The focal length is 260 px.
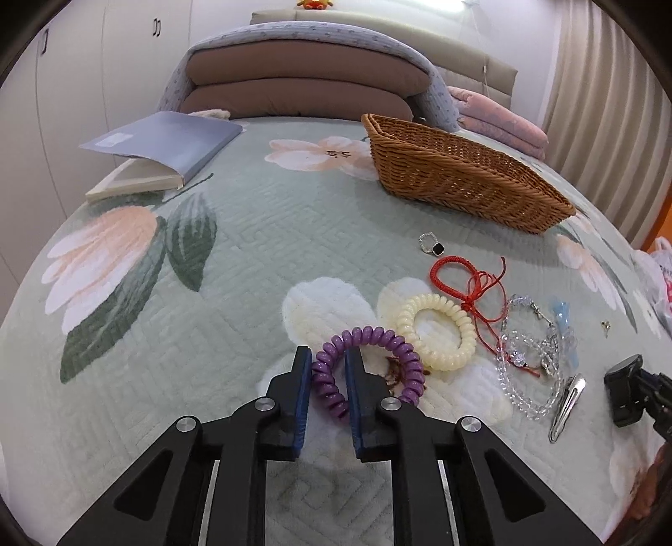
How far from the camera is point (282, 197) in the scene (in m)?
0.234

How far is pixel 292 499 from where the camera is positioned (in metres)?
0.080

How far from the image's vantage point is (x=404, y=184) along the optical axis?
0.240 m

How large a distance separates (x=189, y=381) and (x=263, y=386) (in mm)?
39

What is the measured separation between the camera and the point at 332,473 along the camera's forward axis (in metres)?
0.090

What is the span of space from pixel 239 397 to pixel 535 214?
34.2 cm

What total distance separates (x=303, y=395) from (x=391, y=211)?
0.658 feet

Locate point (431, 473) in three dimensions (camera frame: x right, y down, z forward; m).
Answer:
(0.023, 0.044, 0.046)

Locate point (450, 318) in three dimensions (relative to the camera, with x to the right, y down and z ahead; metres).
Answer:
(0.078, 0.020, 0.156)

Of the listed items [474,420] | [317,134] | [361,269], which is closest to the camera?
[474,420]

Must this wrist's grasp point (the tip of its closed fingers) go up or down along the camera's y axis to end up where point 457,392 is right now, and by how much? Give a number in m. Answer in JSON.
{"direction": "down", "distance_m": 0.022}

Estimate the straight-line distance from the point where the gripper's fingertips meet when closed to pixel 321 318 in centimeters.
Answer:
2.4

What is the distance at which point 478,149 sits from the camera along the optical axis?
1.083ft

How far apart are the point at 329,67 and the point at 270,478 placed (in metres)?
0.726

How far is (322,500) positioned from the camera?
0.081 meters

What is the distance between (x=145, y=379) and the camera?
106mm

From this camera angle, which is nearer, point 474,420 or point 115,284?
point 474,420

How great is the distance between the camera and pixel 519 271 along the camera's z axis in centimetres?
20.2

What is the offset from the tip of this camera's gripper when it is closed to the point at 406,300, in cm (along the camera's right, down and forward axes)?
(4.8, -2.7, 2.9)

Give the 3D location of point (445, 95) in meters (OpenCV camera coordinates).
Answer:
(0.333, -0.557, 0.547)

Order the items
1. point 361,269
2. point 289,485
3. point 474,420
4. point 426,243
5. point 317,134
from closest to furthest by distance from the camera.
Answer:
point 474,420 → point 289,485 → point 361,269 → point 426,243 → point 317,134

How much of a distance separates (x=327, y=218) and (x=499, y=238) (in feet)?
0.617

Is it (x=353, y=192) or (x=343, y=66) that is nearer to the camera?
(x=353, y=192)

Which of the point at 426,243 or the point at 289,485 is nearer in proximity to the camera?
the point at 289,485

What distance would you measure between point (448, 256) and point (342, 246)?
85mm

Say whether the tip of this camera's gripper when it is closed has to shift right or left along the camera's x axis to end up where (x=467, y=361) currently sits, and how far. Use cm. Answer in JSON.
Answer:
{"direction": "right", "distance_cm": 8.0}

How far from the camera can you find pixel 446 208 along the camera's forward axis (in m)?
0.258
